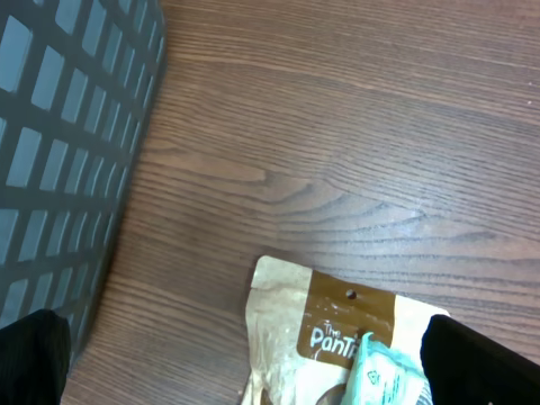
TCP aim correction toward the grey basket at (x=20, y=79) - 8.6 cm to the left, 5.3 cm up
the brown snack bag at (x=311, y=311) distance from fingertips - 19.4 cm
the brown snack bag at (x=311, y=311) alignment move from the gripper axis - 5.4 cm to the right, 12.2 cm down
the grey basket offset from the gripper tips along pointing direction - 7.9 cm
